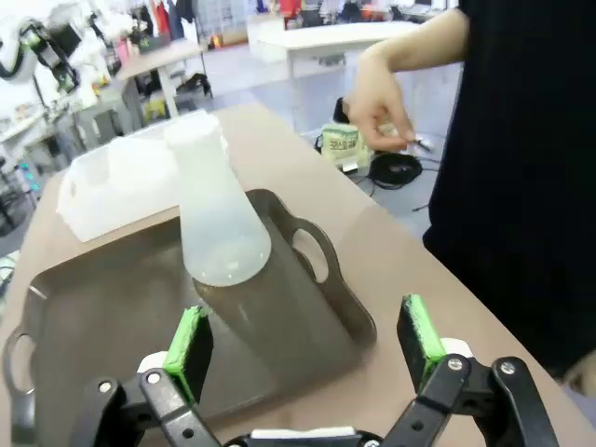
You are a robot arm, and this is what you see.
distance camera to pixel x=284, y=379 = 27 cm
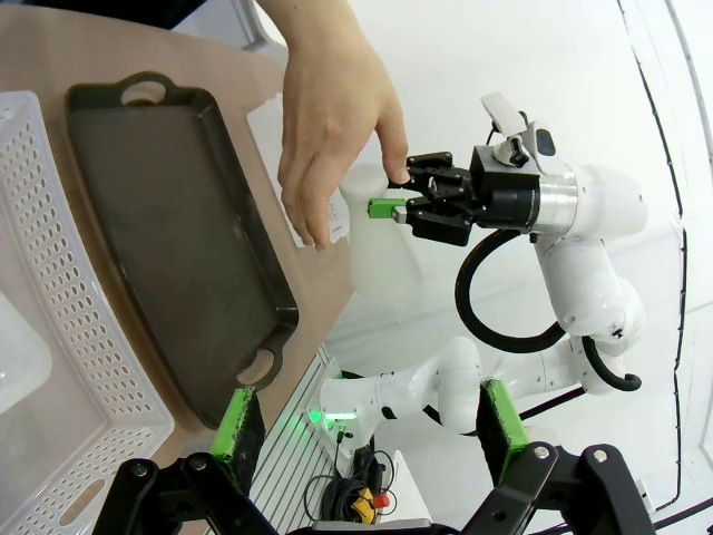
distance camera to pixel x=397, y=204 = 41 cm
